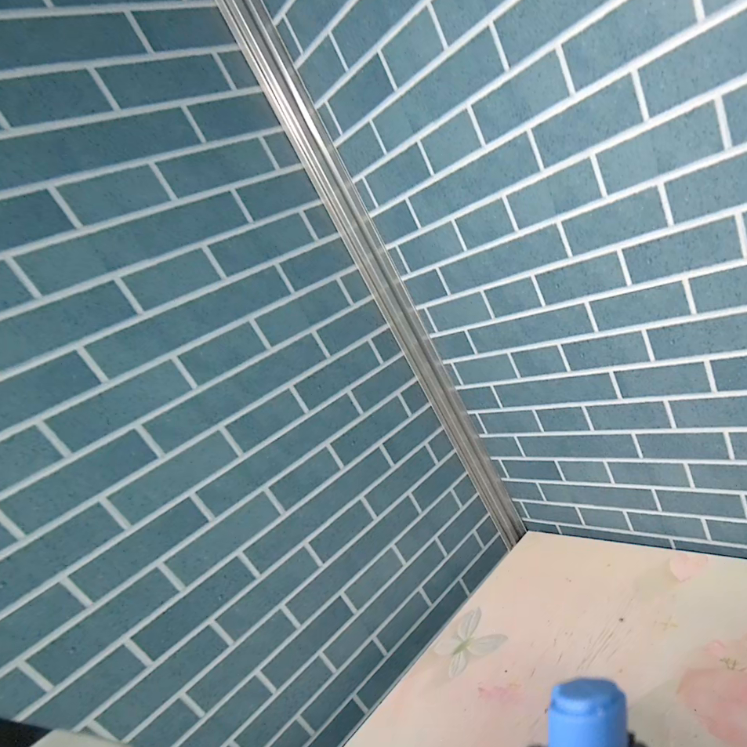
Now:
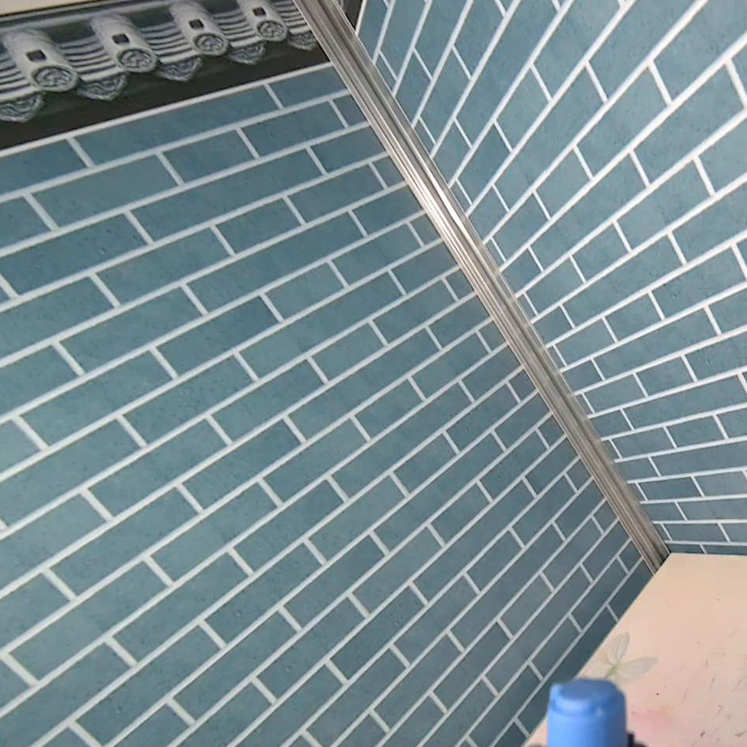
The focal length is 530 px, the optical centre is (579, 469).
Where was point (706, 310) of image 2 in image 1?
[586, 305]
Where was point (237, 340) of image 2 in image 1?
[11, 242]
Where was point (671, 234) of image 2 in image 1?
[560, 225]
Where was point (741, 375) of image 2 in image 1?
[612, 374]
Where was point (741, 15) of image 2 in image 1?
[650, 31]
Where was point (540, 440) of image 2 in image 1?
[402, 406]
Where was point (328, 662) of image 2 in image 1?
[126, 642]
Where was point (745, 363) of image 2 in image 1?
[616, 363]
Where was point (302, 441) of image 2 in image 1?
[102, 380]
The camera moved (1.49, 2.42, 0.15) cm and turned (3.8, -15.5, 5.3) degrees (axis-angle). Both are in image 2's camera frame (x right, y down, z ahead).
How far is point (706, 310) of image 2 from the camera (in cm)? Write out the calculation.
Same point in image 1: (586, 305)
Lens distortion: small, but non-square pixels can throw off triangulation
Estimated depth ≈ 58.1 cm
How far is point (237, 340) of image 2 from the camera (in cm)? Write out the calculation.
Same point in image 1: (11, 242)
Lens distortion: small, but non-square pixels can throw off triangulation
Estimated depth ≈ 61.3 cm
